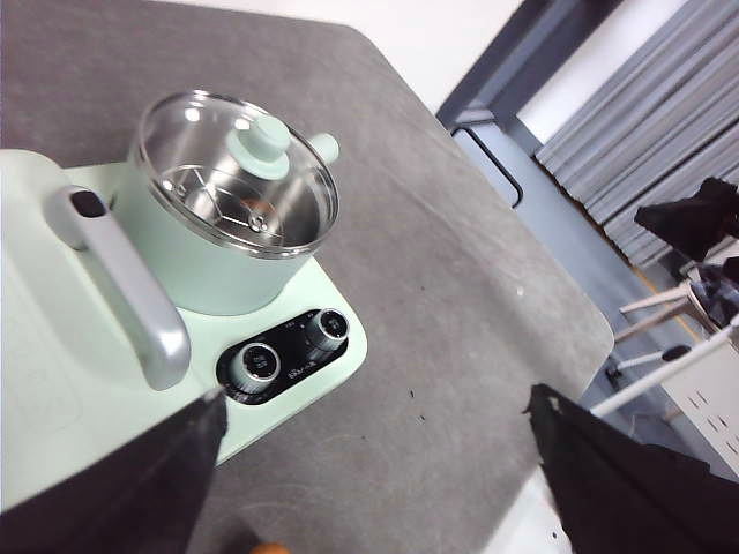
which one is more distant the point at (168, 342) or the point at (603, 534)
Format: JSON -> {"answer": "point at (168, 342)"}
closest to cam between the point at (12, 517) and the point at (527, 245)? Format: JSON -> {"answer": "point at (12, 517)"}
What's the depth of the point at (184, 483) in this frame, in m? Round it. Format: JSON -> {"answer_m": 0.10}
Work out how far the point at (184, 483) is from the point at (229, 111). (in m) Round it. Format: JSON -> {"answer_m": 0.39}
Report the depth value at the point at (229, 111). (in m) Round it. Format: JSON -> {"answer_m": 0.44}
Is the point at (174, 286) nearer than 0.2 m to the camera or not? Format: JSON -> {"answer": false}
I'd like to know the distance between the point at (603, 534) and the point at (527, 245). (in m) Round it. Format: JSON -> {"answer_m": 0.87}
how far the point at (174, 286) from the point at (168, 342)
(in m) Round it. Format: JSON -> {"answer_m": 0.09}
